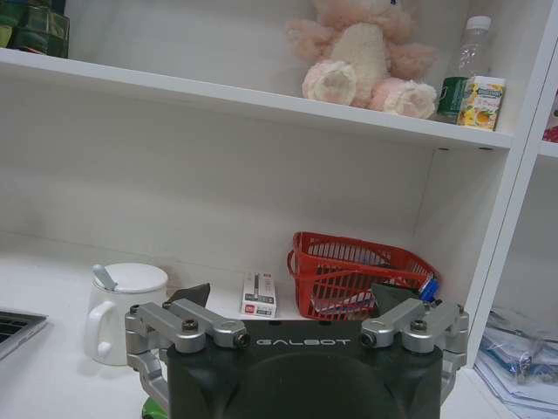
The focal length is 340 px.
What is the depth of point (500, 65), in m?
0.507
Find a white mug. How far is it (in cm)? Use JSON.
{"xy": [142, 283], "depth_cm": 40.2}
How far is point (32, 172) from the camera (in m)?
0.724
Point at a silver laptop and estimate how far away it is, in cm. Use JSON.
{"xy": [18, 325], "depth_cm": 42.2}
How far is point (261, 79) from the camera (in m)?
0.675
